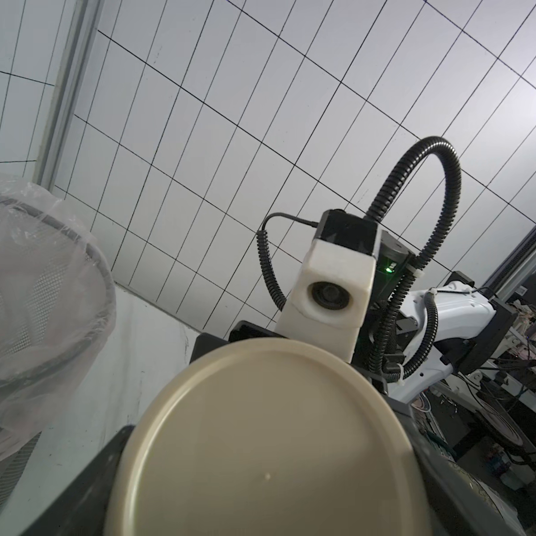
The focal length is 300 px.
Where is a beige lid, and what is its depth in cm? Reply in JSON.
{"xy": [267, 447], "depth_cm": 8.8}
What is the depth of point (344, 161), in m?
0.624
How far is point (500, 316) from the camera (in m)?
0.412
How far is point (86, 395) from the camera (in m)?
0.470
